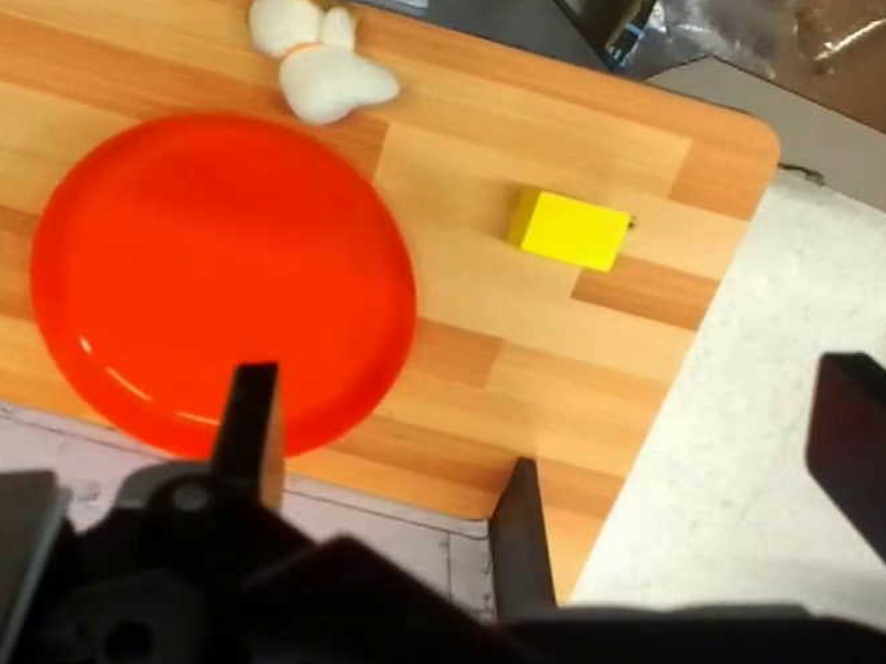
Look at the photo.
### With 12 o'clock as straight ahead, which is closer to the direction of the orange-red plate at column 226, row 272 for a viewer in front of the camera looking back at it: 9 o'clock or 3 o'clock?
3 o'clock

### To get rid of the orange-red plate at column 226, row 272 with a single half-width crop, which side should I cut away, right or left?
left

